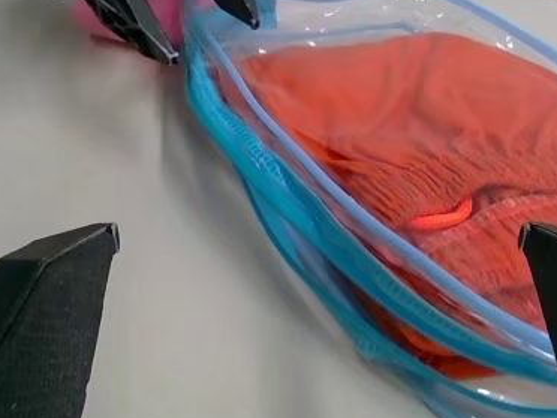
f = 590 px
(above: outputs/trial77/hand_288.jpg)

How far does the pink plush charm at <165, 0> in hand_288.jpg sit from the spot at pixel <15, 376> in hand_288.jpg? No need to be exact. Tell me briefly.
Looks like 0.25 metres.
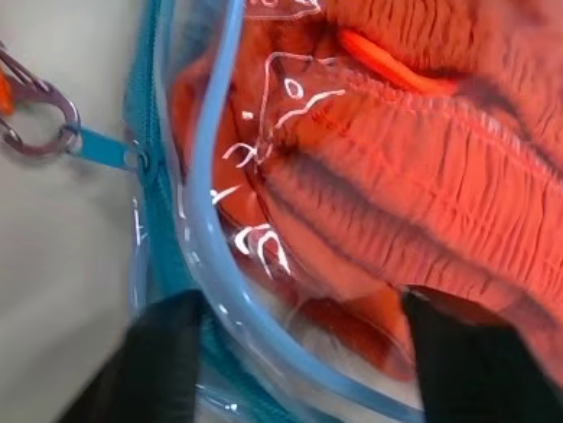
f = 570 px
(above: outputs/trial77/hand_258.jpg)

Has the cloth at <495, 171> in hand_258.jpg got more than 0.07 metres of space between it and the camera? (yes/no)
Yes
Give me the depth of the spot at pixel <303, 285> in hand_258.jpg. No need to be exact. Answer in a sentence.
The spot at pixel <303, 285> in hand_258.jpg sits about 0.12 metres away.
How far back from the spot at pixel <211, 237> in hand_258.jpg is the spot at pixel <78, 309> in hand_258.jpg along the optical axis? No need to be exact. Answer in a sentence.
That's about 0.03 metres.
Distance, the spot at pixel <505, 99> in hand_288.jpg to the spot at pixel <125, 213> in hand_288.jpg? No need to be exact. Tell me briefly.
Close to 0.19 metres.
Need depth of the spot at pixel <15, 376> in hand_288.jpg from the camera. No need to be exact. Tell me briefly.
About 0.06 metres from the camera.
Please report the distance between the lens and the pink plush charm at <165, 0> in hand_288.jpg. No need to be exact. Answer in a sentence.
The depth is 0.29 metres.
